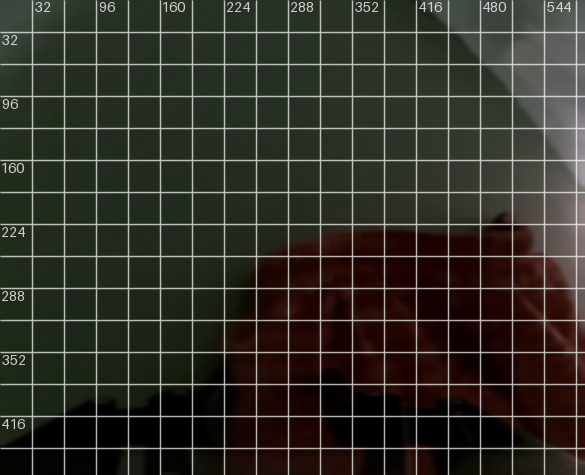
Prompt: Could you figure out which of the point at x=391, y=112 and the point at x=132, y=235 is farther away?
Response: The point at x=391, y=112.

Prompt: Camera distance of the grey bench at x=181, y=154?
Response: 194 millimetres.

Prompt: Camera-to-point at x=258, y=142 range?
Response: 217 millimetres.

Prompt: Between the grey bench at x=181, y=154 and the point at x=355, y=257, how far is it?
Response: 109 millimetres.

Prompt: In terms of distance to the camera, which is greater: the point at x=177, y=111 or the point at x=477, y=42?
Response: The point at x=477, y=42.

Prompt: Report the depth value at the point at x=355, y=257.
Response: 188 millimetres.

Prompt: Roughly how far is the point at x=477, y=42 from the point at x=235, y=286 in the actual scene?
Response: 502 millimetres.

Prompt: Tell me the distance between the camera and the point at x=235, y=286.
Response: 185 millimetres.

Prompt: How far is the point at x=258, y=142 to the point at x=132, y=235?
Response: 93 millimetres.

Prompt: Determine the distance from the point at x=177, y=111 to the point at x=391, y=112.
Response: 167 millimetres.

